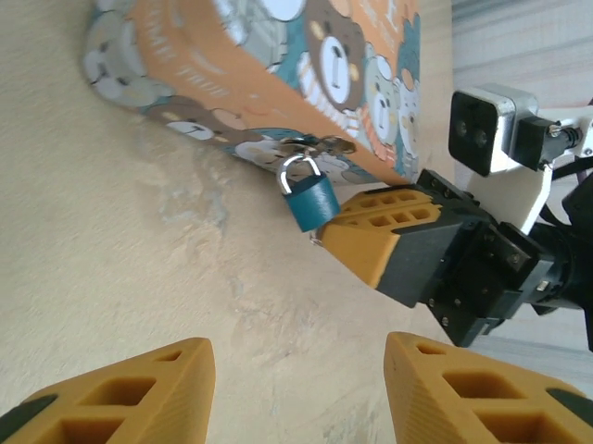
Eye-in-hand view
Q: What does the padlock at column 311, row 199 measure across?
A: 2.5 centimetres
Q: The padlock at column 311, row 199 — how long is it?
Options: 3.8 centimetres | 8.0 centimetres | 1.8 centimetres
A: 3.8 centimetres
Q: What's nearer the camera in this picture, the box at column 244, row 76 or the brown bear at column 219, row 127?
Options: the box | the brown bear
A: the box
